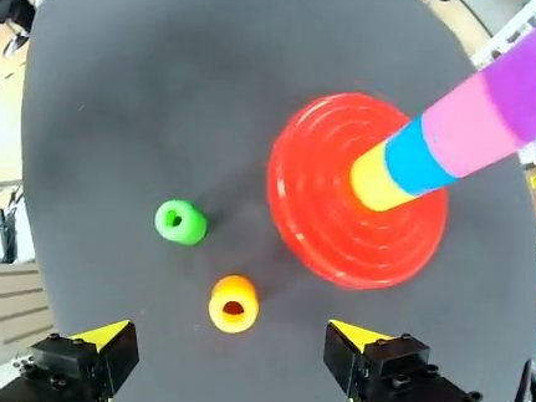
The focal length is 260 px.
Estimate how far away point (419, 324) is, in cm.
19.7
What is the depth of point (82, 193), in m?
0.207
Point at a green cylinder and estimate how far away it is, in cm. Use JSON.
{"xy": [175, 222], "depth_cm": 16.1}
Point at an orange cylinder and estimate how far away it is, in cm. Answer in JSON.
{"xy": [225, 303], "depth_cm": 14.7}
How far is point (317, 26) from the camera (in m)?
0.224
